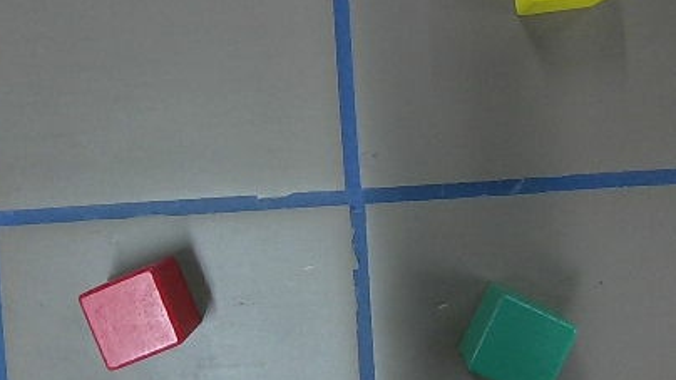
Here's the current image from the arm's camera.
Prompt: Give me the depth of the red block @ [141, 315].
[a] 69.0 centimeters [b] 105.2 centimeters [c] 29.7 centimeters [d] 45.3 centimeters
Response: d

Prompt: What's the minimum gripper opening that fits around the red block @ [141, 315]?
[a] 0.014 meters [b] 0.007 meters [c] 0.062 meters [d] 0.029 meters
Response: c

